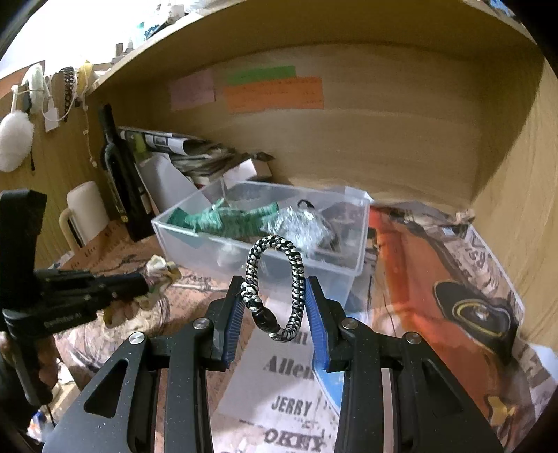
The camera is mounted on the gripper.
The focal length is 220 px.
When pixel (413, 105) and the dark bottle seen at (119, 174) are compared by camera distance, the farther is the dark bottle seen at (119, 174).
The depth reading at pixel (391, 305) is 21 centimetres.
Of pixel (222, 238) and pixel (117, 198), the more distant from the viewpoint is pixel (117, 198).
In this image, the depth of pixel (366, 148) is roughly 35 centimetres.
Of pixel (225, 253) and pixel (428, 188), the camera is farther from pixel (428, 188).
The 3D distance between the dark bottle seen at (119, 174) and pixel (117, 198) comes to 5 centimetres.
